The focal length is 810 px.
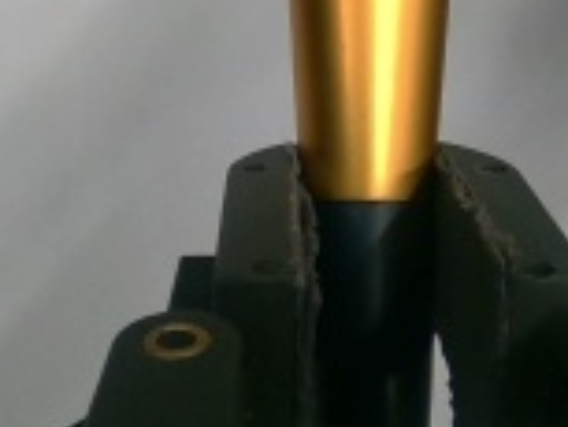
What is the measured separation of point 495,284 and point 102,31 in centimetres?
20.2

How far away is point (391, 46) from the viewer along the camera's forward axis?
84 mm

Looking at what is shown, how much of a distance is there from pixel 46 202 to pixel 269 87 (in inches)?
2.93

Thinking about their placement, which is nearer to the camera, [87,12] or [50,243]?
[50,243]

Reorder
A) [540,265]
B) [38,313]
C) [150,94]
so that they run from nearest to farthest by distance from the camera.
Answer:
[540,265], [38,313], [150,94]

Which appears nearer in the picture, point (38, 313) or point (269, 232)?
point (269, 232)

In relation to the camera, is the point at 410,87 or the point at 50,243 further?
the point at 50,243

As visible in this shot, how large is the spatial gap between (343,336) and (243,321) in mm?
19

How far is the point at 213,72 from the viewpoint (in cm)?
24.7

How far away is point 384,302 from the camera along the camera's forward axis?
0.087 m

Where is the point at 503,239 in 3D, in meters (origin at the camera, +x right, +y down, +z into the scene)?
(0.021, 0.002, 0.076)

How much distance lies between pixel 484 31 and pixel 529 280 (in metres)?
0.210

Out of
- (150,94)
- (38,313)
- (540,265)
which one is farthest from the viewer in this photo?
(150,94)

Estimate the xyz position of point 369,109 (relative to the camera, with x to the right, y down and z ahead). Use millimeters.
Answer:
(9, -11, 85)

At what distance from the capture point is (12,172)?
226mm

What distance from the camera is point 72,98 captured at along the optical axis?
23.8 centimetres

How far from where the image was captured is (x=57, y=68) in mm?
242

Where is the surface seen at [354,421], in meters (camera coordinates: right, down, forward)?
(0.008, 0.023, 0.089)

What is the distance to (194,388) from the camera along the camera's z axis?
0.064 m

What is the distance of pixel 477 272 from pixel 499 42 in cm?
20.3

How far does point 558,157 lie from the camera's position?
0.812 ft

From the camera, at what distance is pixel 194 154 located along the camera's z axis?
235 millimetres
